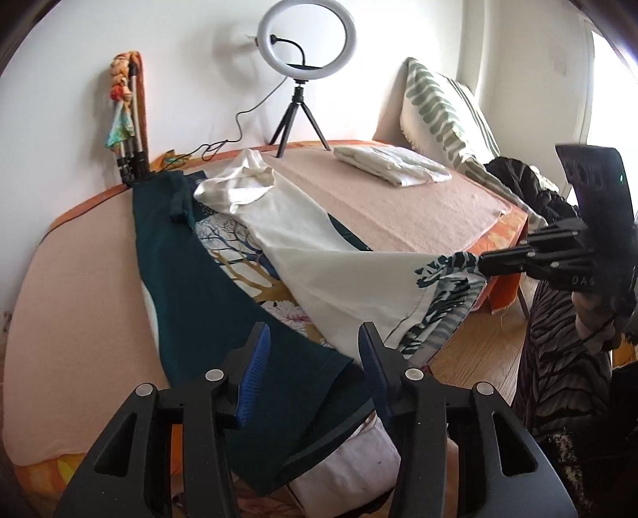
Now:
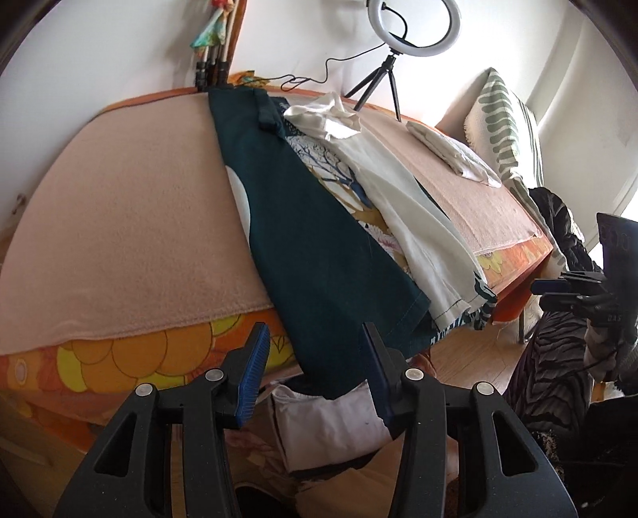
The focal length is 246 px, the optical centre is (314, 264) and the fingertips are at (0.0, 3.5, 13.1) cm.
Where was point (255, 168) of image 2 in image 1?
[164, 274]
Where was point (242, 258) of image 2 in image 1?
[159, 373]
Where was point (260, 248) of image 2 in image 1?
[170, 362]
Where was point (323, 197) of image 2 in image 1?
[226, 287]
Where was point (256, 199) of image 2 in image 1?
[165, 310]
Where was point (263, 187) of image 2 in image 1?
[171, 295]
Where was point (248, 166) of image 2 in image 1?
[158, 274]
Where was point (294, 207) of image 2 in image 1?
[197, 309]
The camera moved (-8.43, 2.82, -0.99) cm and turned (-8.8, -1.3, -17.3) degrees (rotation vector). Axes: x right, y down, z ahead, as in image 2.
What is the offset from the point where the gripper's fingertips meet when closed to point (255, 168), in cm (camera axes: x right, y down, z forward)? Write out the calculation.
Match in image 1: (164, 274)
Lens distortion: too large to triangulate
Depth by eye ≈ 23.1 cm
Right of the camera ≈ -6.0 cm
Down from the camera ≈ -9.7 cm
Offset = (right, down, depth) − fingertips = (-6.0, -9.7, 23.1) − (0.0, 3.5, 13.1) = (-6.0, -13.2, 10.0) cm
Between the fingers? no
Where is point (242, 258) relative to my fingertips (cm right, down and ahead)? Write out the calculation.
Match in image 1: (159, 373)
Lens distortion: too large to triangulate
Depth by eye ≈ 17.5 cm
Right of the camera ≈ -5.3 cm
Down from the camera ≈ -0.4 cm
Offset = (right, down, depth) − fingertips = (-5.3, -0.4, 17.5) − (0.0, 3.5, 13.1) = (-5.3, -3.9, 4.4) cm
Between the fingers? no
